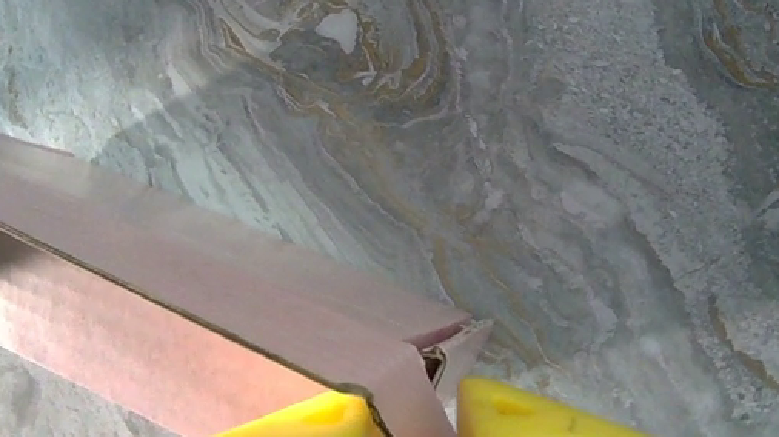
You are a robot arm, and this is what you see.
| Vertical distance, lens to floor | 24.0 cm |
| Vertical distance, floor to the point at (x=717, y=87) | 0.0 cm |
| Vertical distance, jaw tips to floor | 14.2 cm |
